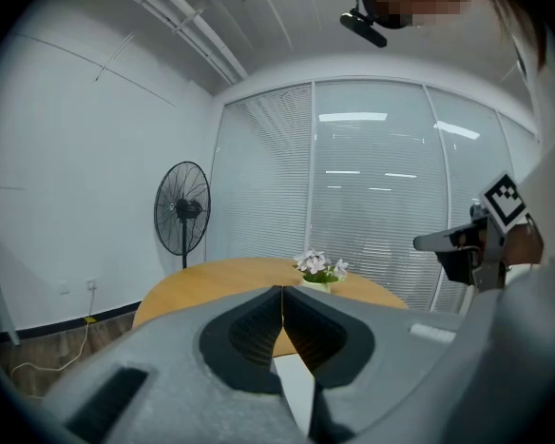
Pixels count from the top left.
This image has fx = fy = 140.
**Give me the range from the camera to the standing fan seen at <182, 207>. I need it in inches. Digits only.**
41.7

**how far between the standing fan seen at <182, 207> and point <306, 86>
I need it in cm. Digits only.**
160.5

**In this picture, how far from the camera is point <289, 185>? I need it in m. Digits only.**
1.128

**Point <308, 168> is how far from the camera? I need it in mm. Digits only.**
1070

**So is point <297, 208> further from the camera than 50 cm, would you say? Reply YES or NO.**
YES.

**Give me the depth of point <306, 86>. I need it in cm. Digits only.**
105.0

